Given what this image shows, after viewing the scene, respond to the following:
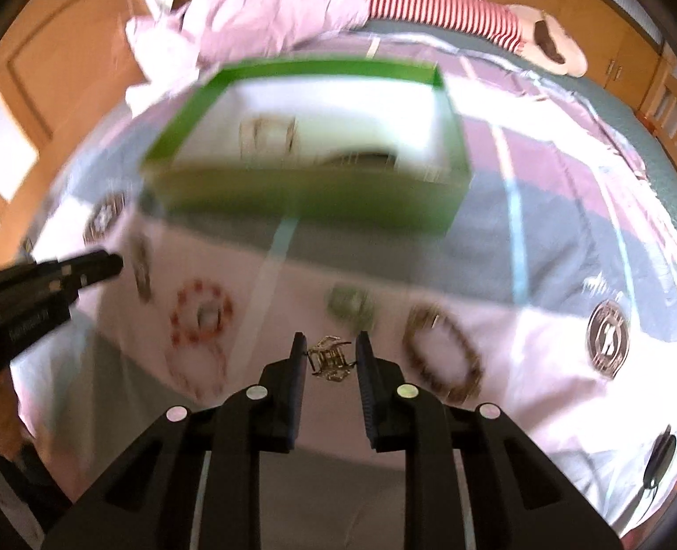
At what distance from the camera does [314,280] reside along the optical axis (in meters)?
0.209

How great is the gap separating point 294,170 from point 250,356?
0.445 feet

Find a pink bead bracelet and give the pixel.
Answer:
(200, 373)

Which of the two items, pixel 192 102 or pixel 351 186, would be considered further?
pixel 192 102

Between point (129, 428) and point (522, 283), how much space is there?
1.202 ft

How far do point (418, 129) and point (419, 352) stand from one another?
0.252 metres

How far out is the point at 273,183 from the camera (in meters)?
0.188

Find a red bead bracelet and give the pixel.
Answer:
[203, 313]

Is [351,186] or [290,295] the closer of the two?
[351,186]

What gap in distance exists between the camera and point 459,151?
0.583 feet

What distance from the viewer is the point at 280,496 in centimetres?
14.1

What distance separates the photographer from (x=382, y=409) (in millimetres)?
74

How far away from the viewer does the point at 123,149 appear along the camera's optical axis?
0.943 ft

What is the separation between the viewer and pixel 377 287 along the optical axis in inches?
8.09

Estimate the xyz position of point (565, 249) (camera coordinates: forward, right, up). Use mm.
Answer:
(210, 238, 26)

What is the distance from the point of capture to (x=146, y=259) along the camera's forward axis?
223 mm

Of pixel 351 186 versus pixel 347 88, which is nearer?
pixel 351 186

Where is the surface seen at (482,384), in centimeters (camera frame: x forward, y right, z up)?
(16.9, 10.7, -8.1)

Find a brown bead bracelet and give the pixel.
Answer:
(443, 350)

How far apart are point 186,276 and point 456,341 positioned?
0.229 metres
